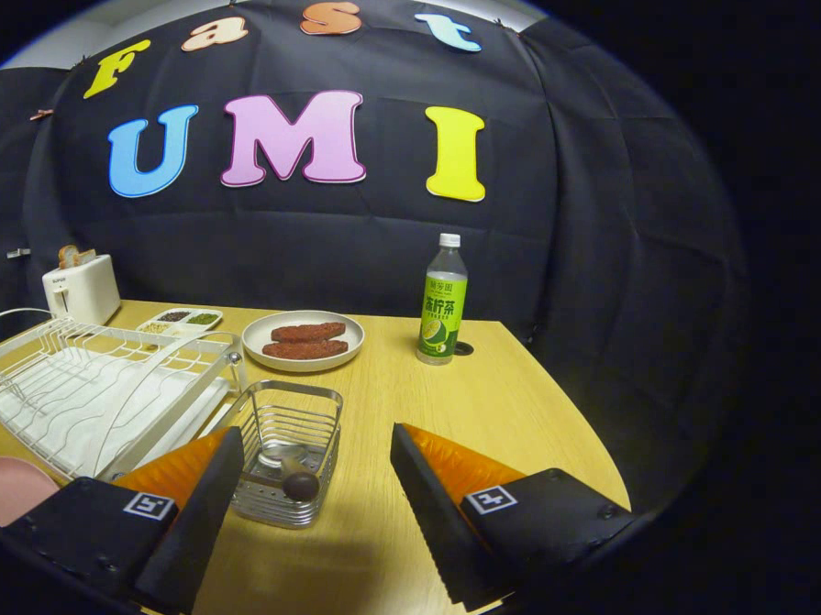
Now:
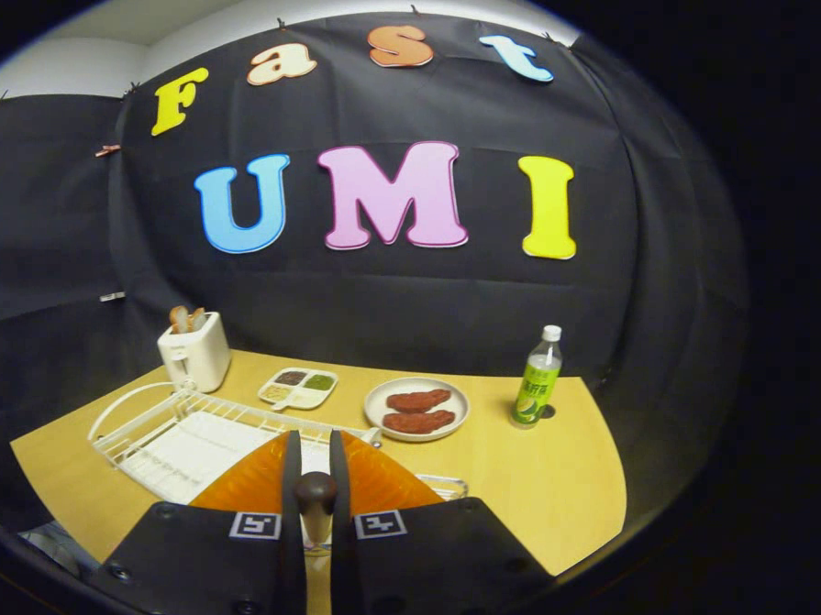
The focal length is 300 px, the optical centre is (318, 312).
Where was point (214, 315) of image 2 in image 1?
[104, 257]
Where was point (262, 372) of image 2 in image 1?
[148, 314]
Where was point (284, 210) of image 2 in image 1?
[185, 153]
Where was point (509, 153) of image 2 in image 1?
[417, 103]
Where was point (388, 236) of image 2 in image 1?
[283, 173]
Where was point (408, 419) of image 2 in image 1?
[292, 348]
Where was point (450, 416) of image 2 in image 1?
[342, 346]
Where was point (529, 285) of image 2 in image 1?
[435, 225]
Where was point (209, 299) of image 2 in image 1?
[107, 248]
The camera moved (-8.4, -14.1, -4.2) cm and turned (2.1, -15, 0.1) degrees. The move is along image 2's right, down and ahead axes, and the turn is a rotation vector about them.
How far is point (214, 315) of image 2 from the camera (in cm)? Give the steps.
Match in image 1: (104, 257)
Lens distortion: too large to triangulate
Depth ≈ 77.1 cm
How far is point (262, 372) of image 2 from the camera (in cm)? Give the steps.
Match in image 1: (148, 314)
Lens distortion: too large to triangulate
Depth ≈ 75.2 cm
